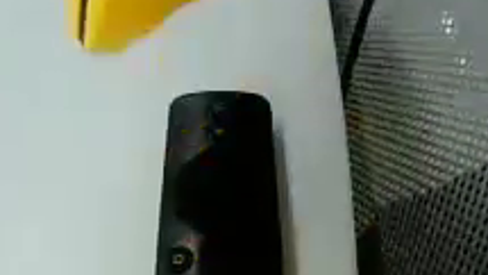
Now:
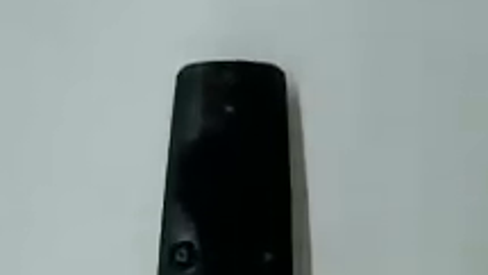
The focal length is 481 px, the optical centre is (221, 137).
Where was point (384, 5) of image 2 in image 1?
out of view
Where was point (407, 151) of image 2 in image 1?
out of view
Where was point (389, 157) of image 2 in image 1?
out of view
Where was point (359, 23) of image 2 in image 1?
out of view
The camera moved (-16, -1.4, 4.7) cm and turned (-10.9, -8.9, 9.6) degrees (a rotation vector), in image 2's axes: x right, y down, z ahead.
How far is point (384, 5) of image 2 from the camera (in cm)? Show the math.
Match in image 1: out of view, so can't triangulate
Depth ≈ 17.1 cm
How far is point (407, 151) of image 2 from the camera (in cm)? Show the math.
Match in image 1: out of view, so can't triangulate
Depth ≈ 14.9 cm
